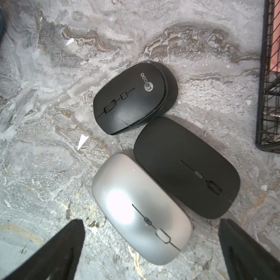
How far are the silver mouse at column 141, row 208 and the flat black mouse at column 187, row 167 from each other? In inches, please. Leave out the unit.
2.2

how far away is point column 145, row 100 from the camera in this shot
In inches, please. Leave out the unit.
6.2

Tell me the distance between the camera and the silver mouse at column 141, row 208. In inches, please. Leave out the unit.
5.8

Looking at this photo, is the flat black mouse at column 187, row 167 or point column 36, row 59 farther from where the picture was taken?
point column 36, row 59

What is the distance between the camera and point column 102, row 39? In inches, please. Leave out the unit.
8.4

